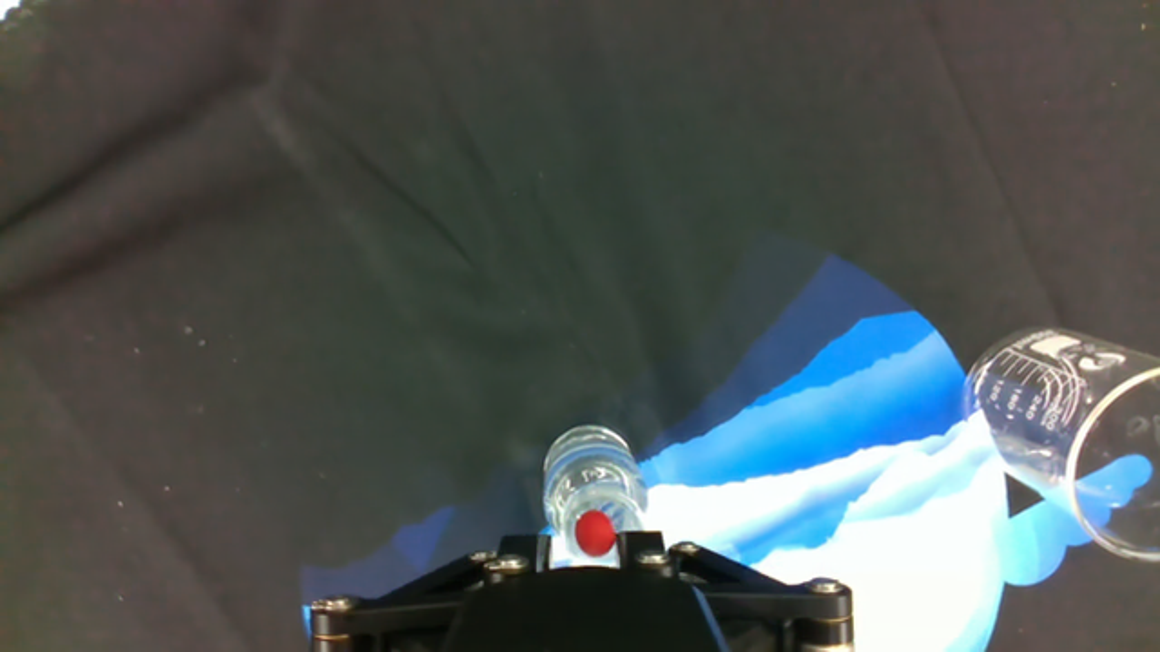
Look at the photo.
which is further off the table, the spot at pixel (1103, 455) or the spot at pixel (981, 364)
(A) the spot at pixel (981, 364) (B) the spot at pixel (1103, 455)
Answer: (B) the spot at pixel (1103, 455)
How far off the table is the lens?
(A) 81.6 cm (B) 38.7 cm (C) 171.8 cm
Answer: (B) 38.7 cm
